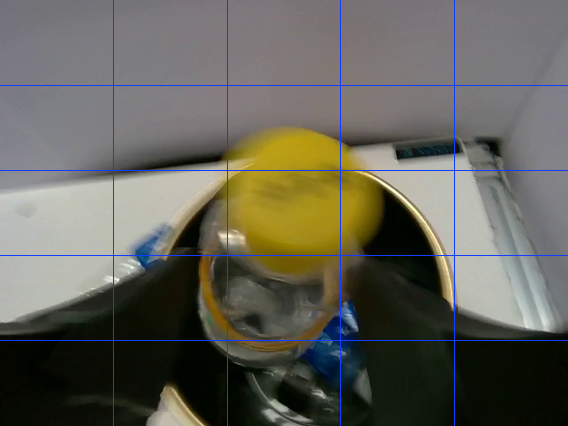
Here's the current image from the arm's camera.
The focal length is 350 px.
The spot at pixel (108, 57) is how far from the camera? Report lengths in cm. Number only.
47.0
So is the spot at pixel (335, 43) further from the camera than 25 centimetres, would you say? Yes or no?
yes
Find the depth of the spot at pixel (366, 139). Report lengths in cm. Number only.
61.4
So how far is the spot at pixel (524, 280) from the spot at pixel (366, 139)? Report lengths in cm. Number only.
32.4
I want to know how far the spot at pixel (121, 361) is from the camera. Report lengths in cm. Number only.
8.1
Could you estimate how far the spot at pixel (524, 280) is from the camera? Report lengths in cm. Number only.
48.3
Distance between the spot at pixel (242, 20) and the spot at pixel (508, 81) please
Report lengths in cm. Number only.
37.0
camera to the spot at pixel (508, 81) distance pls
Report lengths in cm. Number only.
47.6
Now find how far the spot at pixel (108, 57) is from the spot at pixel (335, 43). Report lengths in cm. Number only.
30.6
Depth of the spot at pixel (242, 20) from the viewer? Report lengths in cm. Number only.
42.1
